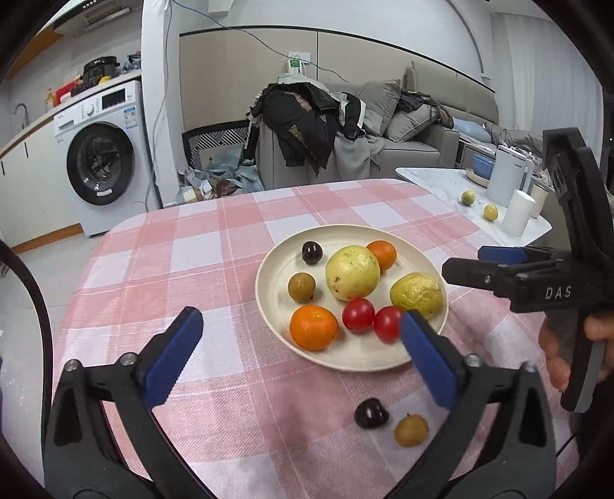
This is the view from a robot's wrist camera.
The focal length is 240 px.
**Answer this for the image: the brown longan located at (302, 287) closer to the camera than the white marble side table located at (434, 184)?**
yes

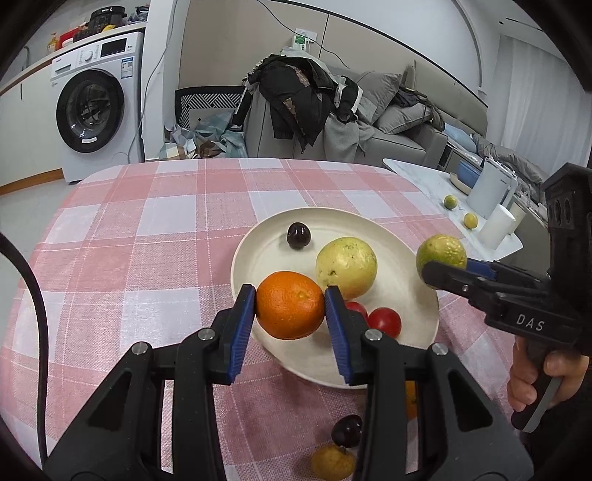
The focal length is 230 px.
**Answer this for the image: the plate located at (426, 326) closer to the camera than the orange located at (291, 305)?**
no

